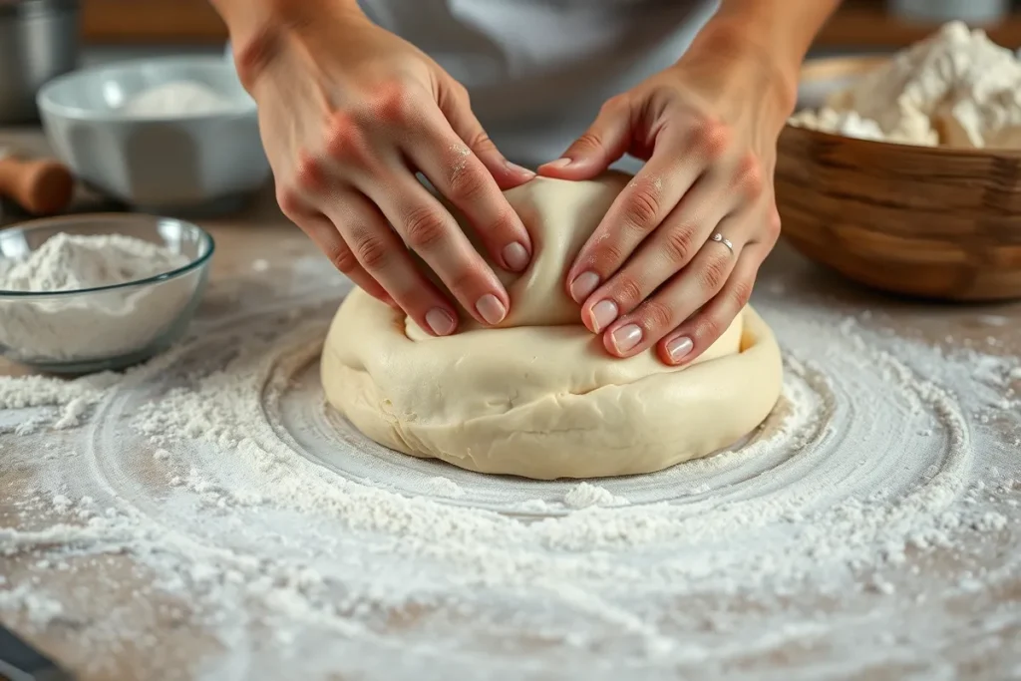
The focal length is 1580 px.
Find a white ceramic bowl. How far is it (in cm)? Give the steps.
Position in the image: (158, 142)
Edges: (39, 105), (267, 165)
Span in the image = √((267 − 39)² + (165 − 105)²) = 236 px
True span ≈ 17.9 cm
Distance = focal length × true span ÷ span in the image = 1580 × 17.9 ÷ 236 = 119.8 cm
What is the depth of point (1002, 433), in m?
0.88
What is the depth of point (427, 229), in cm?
81.7
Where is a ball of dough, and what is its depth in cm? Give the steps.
Position in the image: (546, 370)
Edges: (322, 362), (779, 382)
Span in the image = √((779 − 322)² + (382 − 362)²) = 457 px
True span ≈ 24.5 cm
Distance = focal length × true span ÷ span in the image = 1580 × 24.5 ÷ 457 = 84.7 cm
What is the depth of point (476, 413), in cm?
83.6
